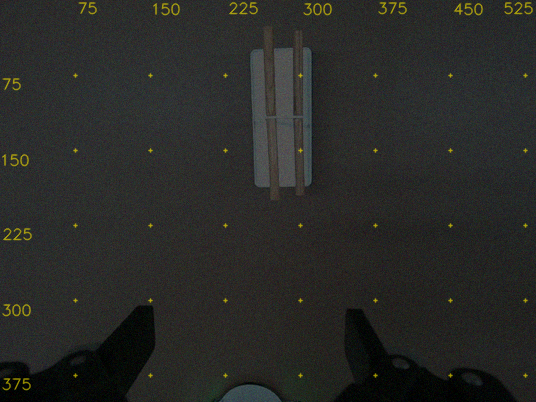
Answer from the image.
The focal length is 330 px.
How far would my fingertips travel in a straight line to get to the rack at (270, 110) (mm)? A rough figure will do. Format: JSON {"value_mm": 349}
